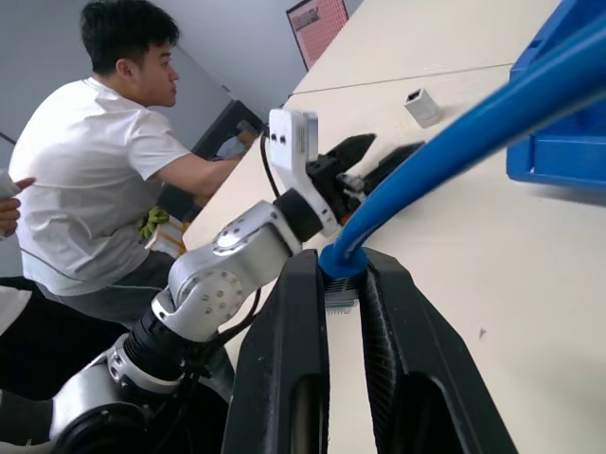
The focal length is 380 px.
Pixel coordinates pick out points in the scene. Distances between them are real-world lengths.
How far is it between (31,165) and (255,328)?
98.6 cm

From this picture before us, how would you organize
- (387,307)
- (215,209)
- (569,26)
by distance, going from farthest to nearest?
(215,209) > (569,26) > (387,307)

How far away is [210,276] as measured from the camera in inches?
10.92

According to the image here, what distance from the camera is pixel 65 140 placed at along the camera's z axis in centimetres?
83.6

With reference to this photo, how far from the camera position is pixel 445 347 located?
63 millimetres

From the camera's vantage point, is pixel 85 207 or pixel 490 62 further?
pixel 85 207

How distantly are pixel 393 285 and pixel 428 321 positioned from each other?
10mm

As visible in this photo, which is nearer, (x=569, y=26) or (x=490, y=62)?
(x=569, y=26)

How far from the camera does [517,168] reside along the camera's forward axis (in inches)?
8.57

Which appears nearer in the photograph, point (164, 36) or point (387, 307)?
point (387, 307)

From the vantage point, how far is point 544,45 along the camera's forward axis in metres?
0.22

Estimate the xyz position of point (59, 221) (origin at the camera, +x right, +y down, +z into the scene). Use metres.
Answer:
(-0.557, -0.011, 0.864)

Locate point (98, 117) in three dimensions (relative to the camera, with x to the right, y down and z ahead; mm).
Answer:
(-458, -249, 848)

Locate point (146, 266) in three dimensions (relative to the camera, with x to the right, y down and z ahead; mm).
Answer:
(-421, 110, 1034)

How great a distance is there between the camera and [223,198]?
31.36 inches

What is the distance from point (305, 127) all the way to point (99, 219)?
0.79 m

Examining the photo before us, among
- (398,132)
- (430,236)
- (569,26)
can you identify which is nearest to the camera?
(569,26)

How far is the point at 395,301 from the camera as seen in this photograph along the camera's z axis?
71mm

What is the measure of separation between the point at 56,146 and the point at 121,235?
0.26 meters

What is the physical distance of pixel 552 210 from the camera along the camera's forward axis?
0.23m

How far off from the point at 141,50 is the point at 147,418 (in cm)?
83.6

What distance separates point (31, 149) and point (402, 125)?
2.764 feet

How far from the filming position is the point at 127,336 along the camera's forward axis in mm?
313
